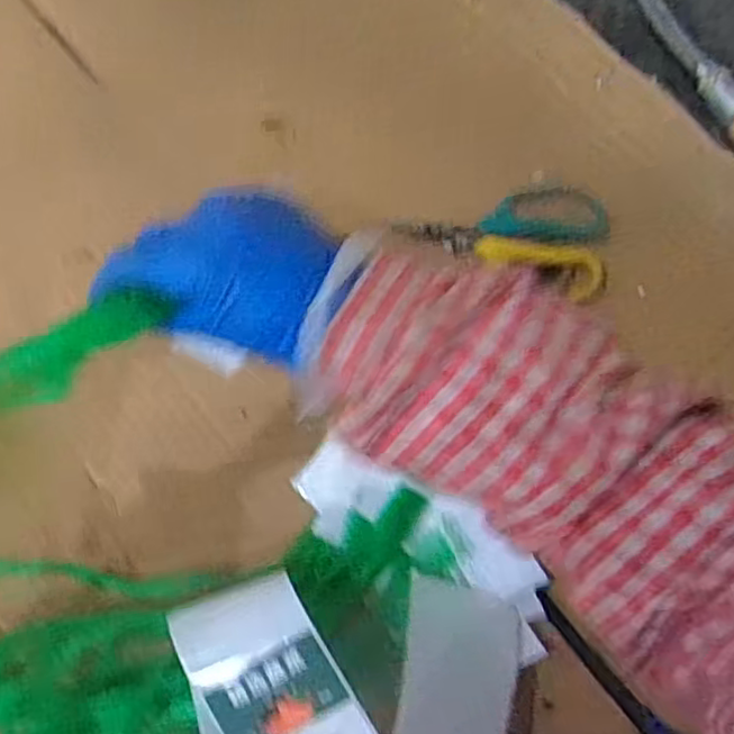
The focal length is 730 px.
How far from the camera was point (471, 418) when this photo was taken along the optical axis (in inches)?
11.36

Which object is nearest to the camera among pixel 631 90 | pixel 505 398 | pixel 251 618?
pixel 505 398

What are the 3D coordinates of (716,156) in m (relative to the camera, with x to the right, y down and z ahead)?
(0.216, -0.133, 0.510)

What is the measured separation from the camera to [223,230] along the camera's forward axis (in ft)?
1.034

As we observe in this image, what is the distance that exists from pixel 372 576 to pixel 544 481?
16.6cm

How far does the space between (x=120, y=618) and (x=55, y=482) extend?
95 mm

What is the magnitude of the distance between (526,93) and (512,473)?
0.362m

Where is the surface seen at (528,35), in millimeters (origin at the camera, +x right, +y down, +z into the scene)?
(109, -235, 548)

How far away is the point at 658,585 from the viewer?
28.8 cm

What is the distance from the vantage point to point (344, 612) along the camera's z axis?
0.408 m

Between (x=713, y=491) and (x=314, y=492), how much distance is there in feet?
0.698

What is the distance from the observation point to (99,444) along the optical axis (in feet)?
1.397

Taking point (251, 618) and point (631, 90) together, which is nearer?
point (251, 618)

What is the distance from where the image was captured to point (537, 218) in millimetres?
503

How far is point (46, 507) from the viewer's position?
41.2 centimetres

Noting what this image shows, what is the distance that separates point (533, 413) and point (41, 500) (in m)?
0.293

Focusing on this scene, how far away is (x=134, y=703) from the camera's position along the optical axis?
36.8 centimetres

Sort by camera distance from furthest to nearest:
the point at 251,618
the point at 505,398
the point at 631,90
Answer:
the point at 631,90, the point at 251,618, the point at 505,398

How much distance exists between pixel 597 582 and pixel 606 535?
0.022 meters

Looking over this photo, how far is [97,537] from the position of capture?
41.2 cm

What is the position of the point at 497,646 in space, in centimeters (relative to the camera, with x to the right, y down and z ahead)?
(6.6, 15.2, 40.8)
